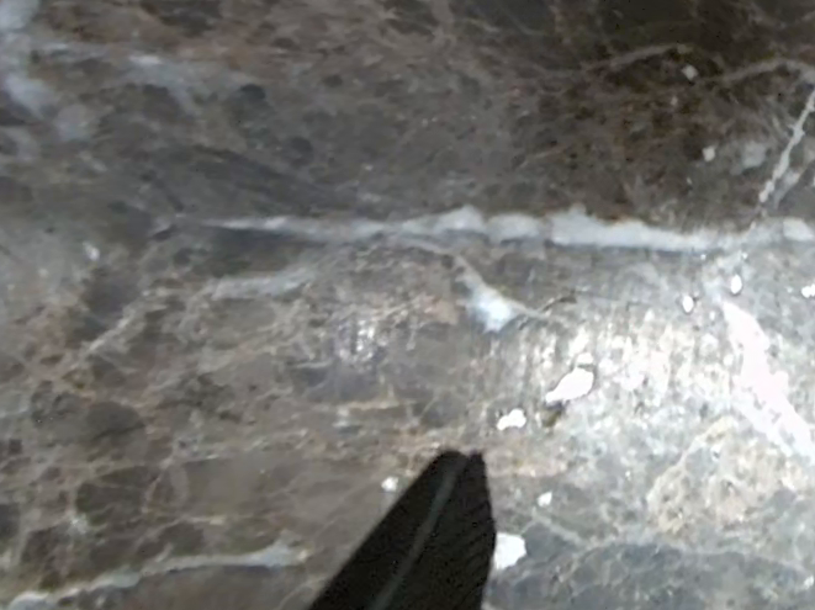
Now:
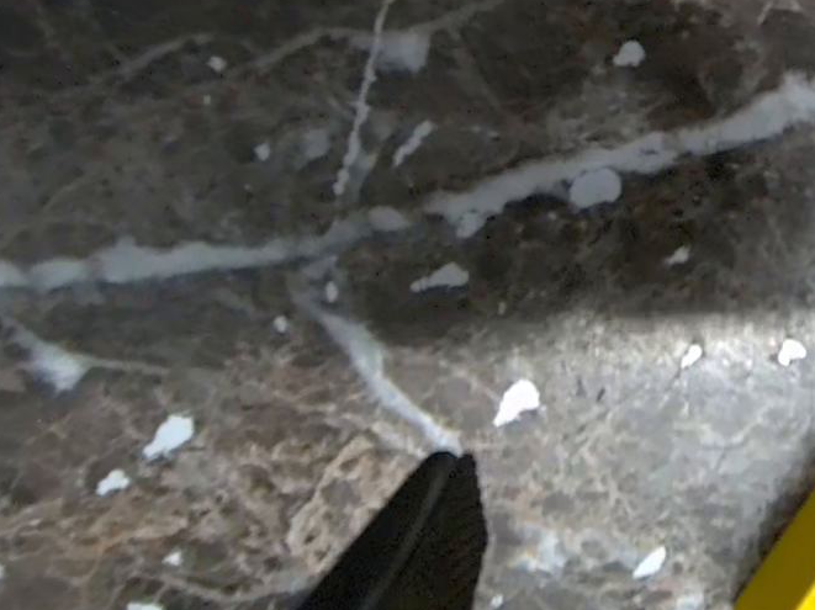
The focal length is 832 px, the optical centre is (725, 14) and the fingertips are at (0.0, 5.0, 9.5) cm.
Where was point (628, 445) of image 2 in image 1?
out of view
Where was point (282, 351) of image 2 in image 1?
[683, 328]
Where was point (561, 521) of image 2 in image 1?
out of view
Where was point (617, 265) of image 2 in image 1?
out of view
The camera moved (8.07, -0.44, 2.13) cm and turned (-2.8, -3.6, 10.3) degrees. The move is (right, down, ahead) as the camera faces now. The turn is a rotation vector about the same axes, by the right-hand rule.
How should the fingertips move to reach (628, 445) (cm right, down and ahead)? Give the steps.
In image 1: out of view, so can't triangulate
Depth by eye ≈ 13.7 cm
Right of the camera ≈ -1.6 cm
Down from the camera ≈ 6.7 cm
Offset = (right, down, depth) - fingertips = (-1.6, 6.7, 13.7) - (0.0, 5.0, 9.5) = (-1.6, 1.7, 4.2) cm
Is that point where the fingertips would close? no
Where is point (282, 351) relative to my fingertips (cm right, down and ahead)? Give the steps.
In image 1: (683, 328)
Lens distortion: small
With the camera's turn undone = (683, 328) rotated by (2.8, 3.6, -10.3) degrees = (788, 281)
Parallax in x = 788 - 282 = 506 px
Pixels from centre = 788 - 725 = 63 px
Depth = (focal length * move right - pixels from centre * move ahead) / parallax = (832 * 8.07 - 63 * 2.13) / 506 = (6714.24 - 134.19) / 506 = 6580.05 / 506 = 13.0 cm
Right of the camera ≈ -6.9 cm
Down from the camera ≈ 5.0 cm
Offset = (right, down, depth) - fingertips = (-6.9, 5.0, 13.0) - (0.0, 5.0, 9.5) = (-6.9, 0.0, 3.5) cm
Is that point where the fingertips would close? no
